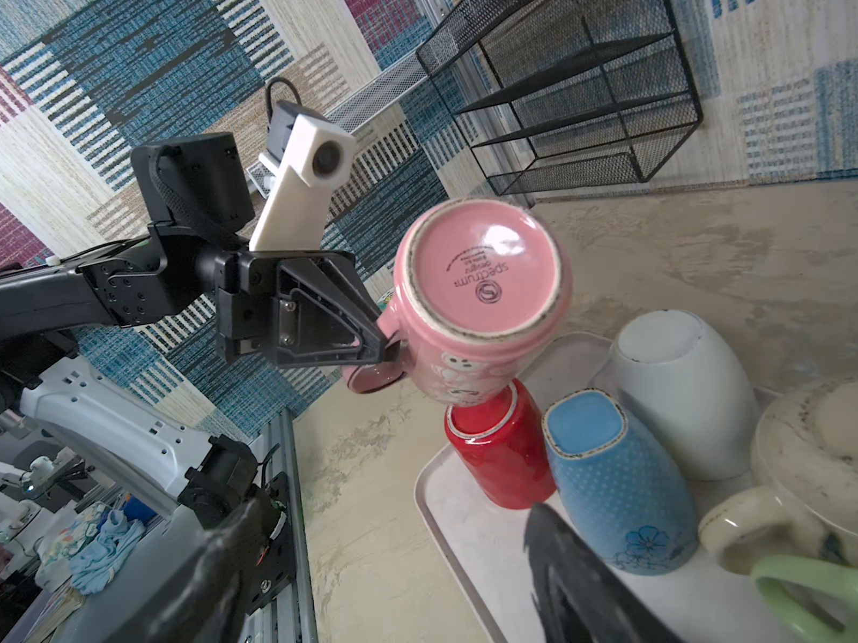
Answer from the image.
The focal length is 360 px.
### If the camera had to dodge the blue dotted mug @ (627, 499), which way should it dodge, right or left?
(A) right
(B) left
B

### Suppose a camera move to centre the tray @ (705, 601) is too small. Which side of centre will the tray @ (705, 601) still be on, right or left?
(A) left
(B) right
B

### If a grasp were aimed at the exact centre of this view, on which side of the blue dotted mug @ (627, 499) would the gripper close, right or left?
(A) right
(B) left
B

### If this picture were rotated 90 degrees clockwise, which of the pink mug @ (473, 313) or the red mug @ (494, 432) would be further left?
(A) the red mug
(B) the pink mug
A

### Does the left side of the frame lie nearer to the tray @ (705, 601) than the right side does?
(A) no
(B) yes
A

